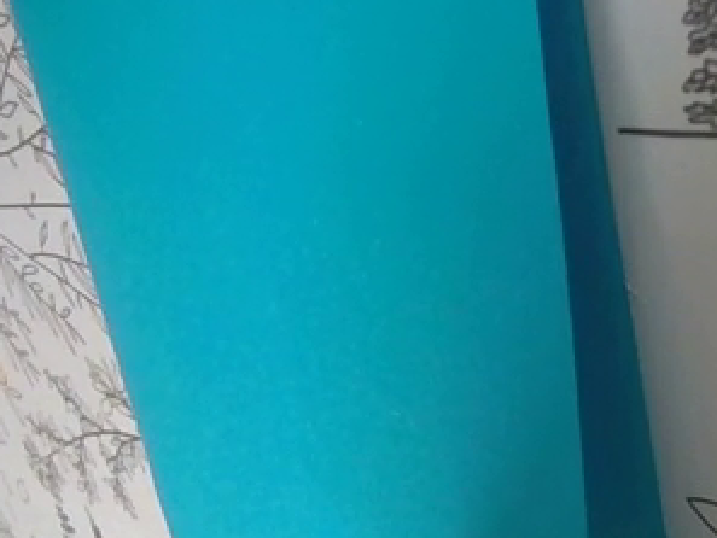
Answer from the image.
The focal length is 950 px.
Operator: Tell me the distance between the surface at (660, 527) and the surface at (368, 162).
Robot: 4.4 cm
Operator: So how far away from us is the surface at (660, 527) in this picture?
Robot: 8.1 cm
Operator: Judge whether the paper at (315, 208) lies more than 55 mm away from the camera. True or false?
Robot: true
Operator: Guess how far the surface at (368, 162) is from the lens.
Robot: 9.3 cm
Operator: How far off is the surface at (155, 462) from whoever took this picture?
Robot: 17.3 cm
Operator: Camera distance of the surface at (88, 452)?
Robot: 20.8 cm
